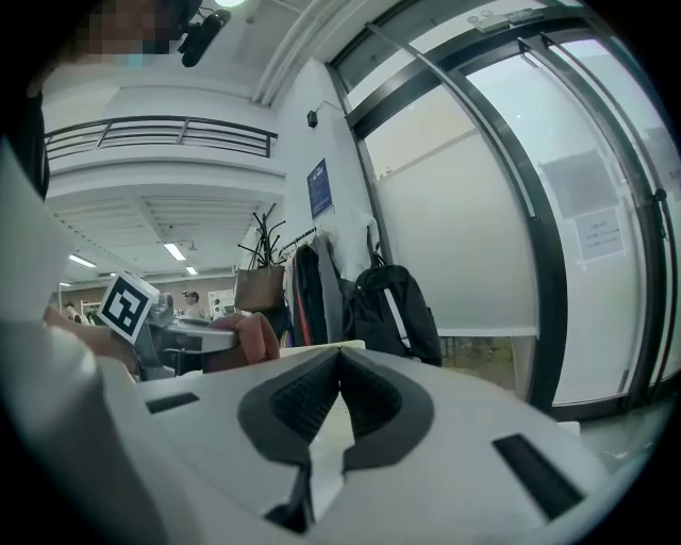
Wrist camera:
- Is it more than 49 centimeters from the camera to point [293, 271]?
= Yes
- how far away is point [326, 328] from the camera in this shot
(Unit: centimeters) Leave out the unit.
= 79.7
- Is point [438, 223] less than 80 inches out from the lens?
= Yes
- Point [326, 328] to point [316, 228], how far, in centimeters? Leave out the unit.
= 65.9
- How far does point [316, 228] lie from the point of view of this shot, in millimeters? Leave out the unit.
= 1079
